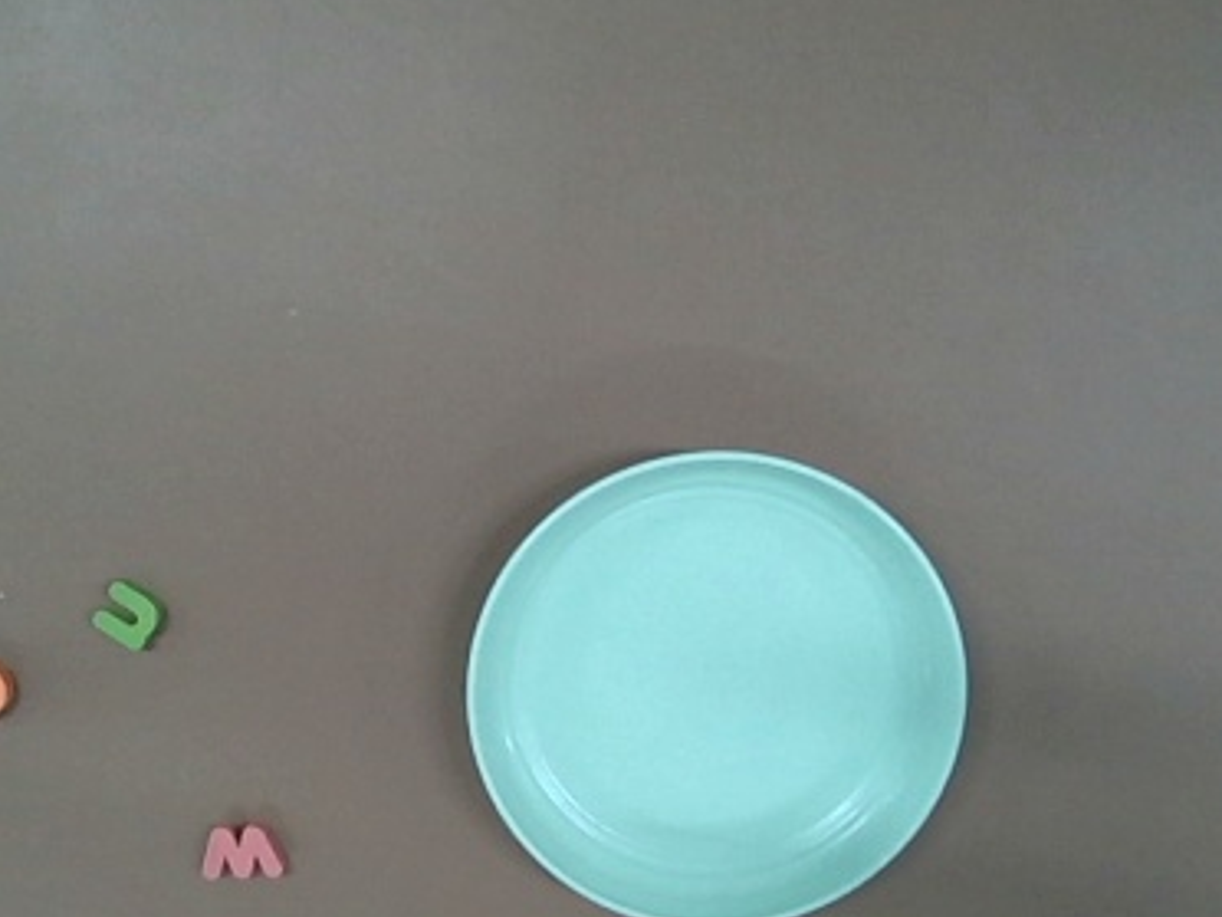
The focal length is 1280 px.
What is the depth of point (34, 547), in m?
0.54
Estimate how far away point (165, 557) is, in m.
0.53
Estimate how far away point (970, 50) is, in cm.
47.2
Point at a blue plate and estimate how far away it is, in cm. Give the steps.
Position in the image: (714, 688)
Edges: (468, 691), (964, 691)
Size in the image = 964 - 468 = 496 px
Actual size ~ 19.7 cm
Depth = focal length * actual size / size in the image = 1280 * 19.7 / 496 = 50.8 cm
